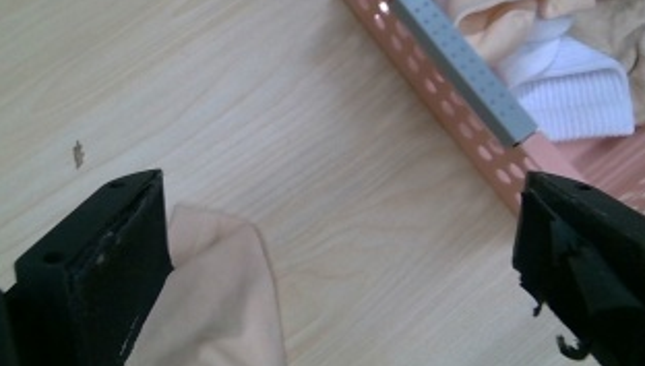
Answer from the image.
The z-distance from the camera to point (251, 344) is 9 inches.
Point (102, 92) is at a depth of 10 inches.
Along the camera's viewing axis, point (414, 201) is 10 inches out.
The distance between the lens and point (38, 174) is 10 inches.
Point (19, 245) lies at roughly 9 inches from the camera.
The image puts point (468, 218) at a depth of 10 inches.
From where the picture was taken, point (480, 286) is about 10 inches away.
